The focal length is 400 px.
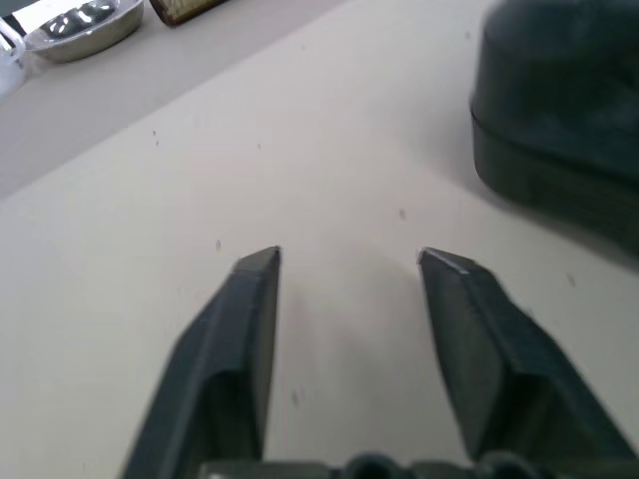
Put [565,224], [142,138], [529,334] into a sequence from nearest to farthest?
[529,334] → [565,224] → [142,138]

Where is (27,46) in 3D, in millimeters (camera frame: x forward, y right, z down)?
(402, -299, -201)

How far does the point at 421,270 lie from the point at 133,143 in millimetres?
187

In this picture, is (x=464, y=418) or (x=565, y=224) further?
(x=565, y=224)

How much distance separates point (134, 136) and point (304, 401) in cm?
19.8

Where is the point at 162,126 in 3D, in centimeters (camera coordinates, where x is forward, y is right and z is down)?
(22.8, -9.1, -6.7)

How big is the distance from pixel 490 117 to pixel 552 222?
0.123 feet

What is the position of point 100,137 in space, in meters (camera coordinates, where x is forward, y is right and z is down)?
(0.242, -0.135, -0.064)

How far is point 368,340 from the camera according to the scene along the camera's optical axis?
0.334ft

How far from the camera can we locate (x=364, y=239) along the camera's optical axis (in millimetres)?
129

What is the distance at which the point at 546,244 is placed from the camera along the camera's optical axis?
0.114 meters

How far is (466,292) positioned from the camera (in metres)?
0.076

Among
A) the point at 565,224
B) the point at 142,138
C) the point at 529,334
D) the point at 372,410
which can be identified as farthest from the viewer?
the point at 142,138

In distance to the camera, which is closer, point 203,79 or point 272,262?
point 272,262

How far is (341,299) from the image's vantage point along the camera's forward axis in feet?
0.377

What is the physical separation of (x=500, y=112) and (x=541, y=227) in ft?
0.121

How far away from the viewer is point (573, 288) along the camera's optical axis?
0.099 metres

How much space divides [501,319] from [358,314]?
4.7 cm

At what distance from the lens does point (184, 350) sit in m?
0.067

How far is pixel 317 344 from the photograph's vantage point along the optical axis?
10.7 cm

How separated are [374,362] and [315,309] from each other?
0.085ft

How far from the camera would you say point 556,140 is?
0.107 meters

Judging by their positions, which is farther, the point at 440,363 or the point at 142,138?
the point at 142,138
